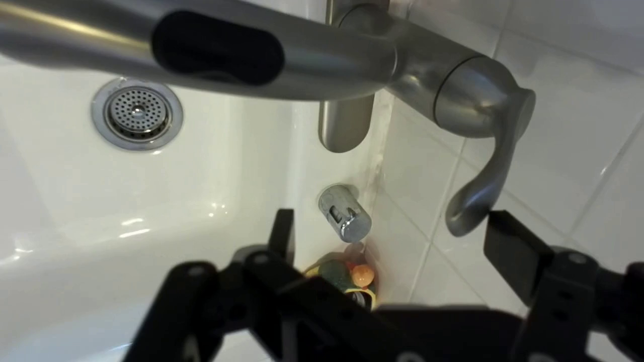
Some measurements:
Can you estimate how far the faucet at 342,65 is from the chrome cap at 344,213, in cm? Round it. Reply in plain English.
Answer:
The faucet at 342,65 lies at a distance from the chrome cap at 344,213 of about 29 centimetres.
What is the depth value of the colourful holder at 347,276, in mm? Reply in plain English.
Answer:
Seen from the camera, the colourful holder at 347,276 lies at a depth of 506 millimetres.
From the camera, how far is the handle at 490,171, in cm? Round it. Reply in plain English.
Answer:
The range from the camera to the handle at 490,171 is 17 centimetres.
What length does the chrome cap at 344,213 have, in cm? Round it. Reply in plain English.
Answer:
The overall length of the chrome cap at 344,213 works out to 8 centimetres.
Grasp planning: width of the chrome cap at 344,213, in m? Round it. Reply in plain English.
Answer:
To grasp the chrome cap at 344,213, the gripper must open about 0.04 metres.
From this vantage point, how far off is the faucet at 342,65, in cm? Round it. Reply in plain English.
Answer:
The camera is separated from the faucet at 342,65 by 15 centimetres.
